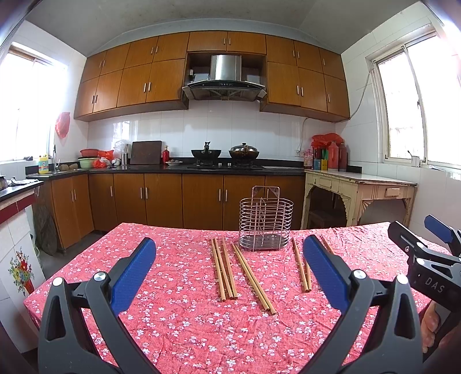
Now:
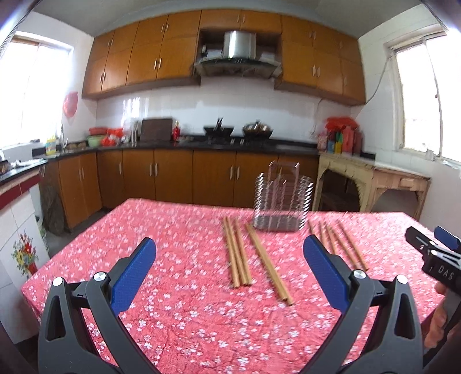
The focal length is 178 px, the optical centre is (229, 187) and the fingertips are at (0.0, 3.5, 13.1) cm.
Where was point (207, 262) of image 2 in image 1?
[196, 280]
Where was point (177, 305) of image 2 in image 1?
[171, 317]
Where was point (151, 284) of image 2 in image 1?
[146, 299]
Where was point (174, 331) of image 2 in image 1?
[169, 338]
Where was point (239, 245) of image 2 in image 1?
[226, 264]
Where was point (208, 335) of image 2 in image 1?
[199, 341]
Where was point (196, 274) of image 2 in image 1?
[187, 290]
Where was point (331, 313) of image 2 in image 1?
[312, 320]
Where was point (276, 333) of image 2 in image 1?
[260, 338]
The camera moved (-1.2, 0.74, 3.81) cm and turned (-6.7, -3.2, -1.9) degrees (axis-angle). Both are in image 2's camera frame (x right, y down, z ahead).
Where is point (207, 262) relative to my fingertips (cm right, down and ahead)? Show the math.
In image 1: (196, 280)
Lens distortion: too large to triangulate
Estimated depth ≈ 30.5 cm
Right of the camera ≈ -4.2 cm
Down from the camera ≈ 13.9 cm
From the fingertips = (right, down, depth) - fingertips = (-4.2, 13.9, 30.5) - (0.0, 3.5, 13.1) = (-4.2, 10.4, 17.4) cm
Is that point where the fingertips would close? no
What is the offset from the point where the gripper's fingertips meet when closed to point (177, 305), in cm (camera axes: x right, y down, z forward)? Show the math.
In image 1: (171, 317)
Lens distortion: too large to triangulate
Estimated depth ≈ 20.1 cm
Right of the camera ≈ -7.4 cm
Down from the camera ≈ 16.7 cm
From the fingertips = (right, down, depth) - fingertips = (-7.4, 16.7, 20.1) - (0.0, 3.5, 13.1) = (-7.4, 13.2, 7.0) cm
Is that point where the fingertips would close? no
